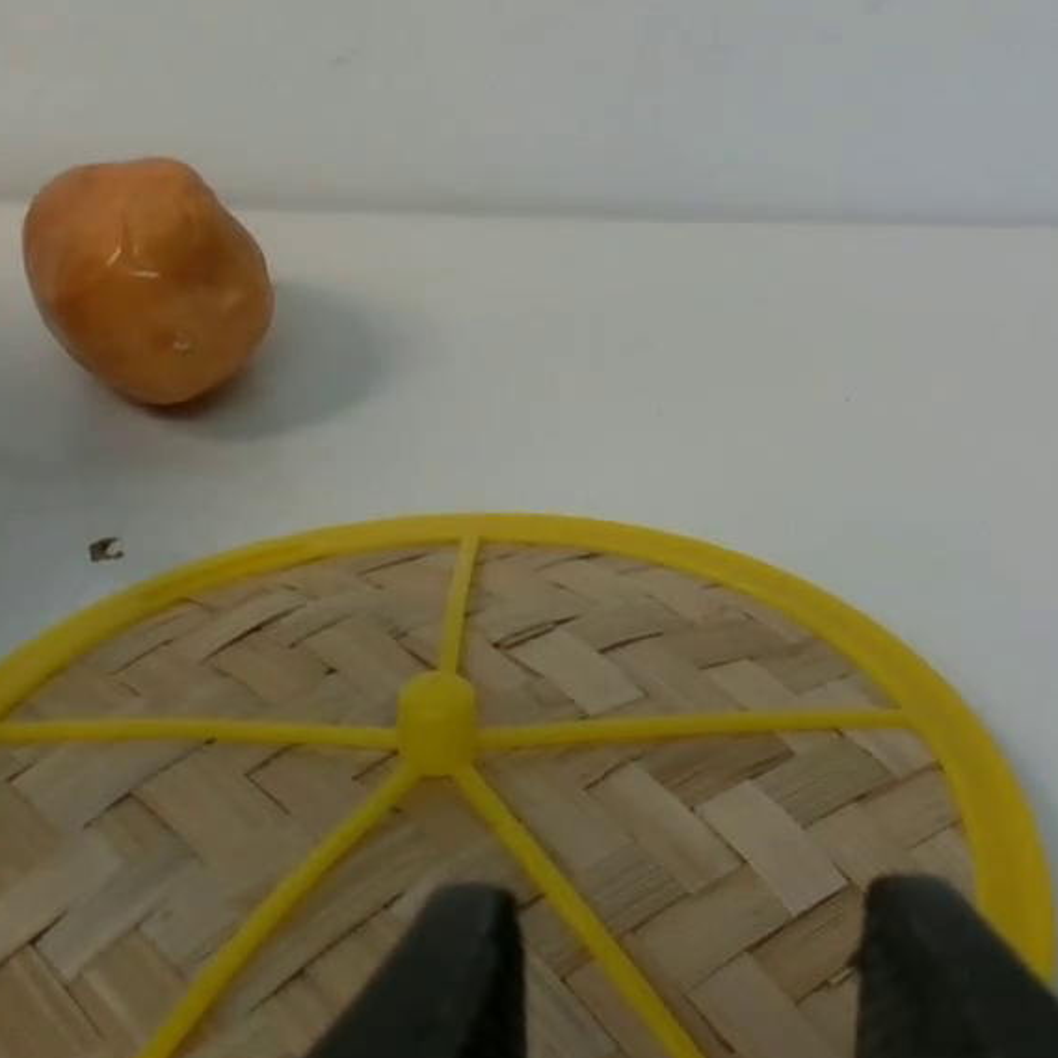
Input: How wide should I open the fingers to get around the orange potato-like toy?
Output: 2.9 in
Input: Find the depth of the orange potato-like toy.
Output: 17.0 in
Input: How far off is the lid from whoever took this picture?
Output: 12.4 in
